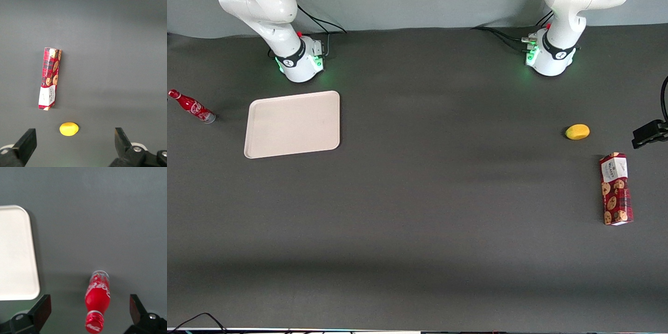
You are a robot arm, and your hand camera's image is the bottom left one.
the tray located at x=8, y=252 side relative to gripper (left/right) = left
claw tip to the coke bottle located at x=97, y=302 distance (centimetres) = 8.6
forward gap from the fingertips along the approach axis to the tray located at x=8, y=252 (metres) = 0.220
